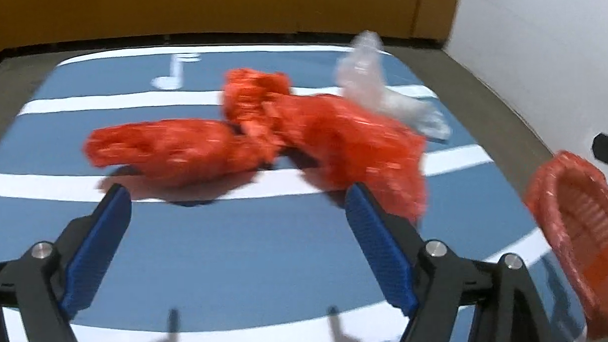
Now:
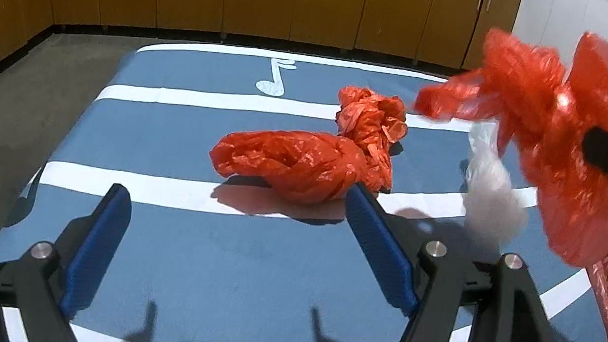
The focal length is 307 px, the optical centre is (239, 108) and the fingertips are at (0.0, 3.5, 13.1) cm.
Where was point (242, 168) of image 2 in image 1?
[109, 159]
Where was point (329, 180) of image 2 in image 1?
[184, 162]
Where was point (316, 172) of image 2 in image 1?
[169, 156]
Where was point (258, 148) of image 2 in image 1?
[120, 140]
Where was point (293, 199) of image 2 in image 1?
[161, 184]
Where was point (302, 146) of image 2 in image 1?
[156, 133]
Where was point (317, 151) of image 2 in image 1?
[170, 136]
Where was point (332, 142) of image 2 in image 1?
[195, 125]
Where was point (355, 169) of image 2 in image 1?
[215, 148]
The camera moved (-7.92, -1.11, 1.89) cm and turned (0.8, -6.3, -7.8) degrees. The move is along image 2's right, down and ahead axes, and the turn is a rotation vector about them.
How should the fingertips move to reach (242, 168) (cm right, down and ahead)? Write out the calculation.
Match in image 1: (109, 159)
Lens distortion: too large to triangulate
Depth by eye: about 20.0 cm
Right of the camera = (x - centre x) * depth / focal length = (242 - 239) * 20.0 / 307 = 0.2 cm
Down from the camera = (y - centre y) * depth / focal length = (168 - 108) * 20.0 / 307 = 3.9 cm
Offset = (right, down, depth) - fingertips = (0.2, 3.9, 20.0) - (0.0, 3.5, 13.1) = (0.2, 0.4, 6.9) cm
Would the fingertips close on that exact spot? no
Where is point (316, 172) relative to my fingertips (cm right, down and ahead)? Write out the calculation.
Match in image 1: (169, 156)
Lens distortion: small
Without the rotation = (169, 156) rotated by (-0.8, 6.3, 7.8) degrees = (198, 152)
Shift in x = 198 - 316 = -118 px
Pixels from centre = 198 - 239 = -41 px
Depth = (focal length * move right - pixels from centre * move ahead) / shift = (307 * (-7.92) - (-41) * 1.89) / (-118) = (-2431.44 - (-77.49)) / (-118) = -2353.95 / (-118) = 19.9 cm
Right of the camera: about 5.1 cm
Down from the camera: about 4.3 cm
Offset = (right, down, depth) - fingertips = (5.1, 4.3, 19.9) - (0.0, 3.5, 13.1) = (5.1, 0.8, 6.8) cm
Would the fingertips close on that exact spot? no
